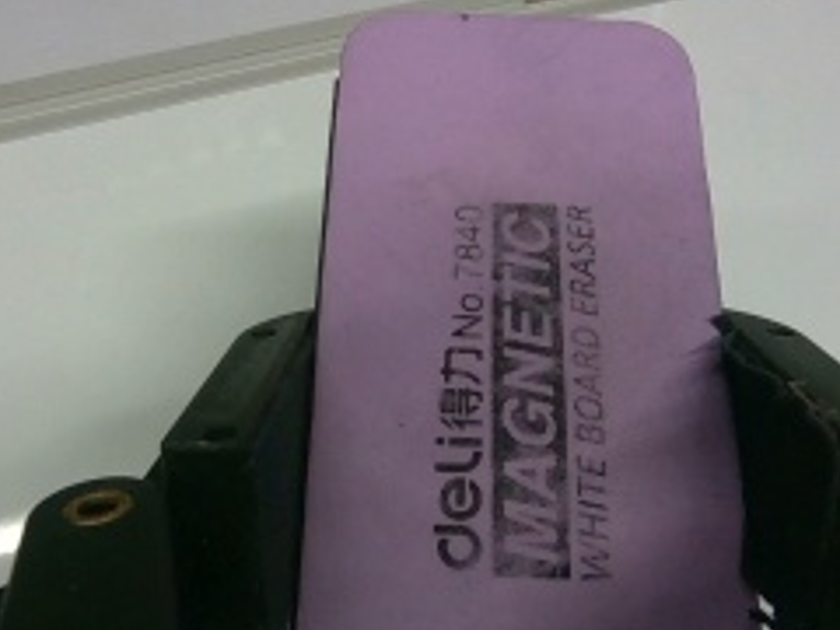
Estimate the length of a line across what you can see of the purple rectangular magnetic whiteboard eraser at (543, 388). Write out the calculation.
Real span ≈ 4.5 cm
Edge pixels: (316, 388), (722, 388)
Apparent span = 722 − 316 = 406 px
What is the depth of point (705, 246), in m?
0.09
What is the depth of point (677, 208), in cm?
9.3
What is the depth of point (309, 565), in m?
0.08
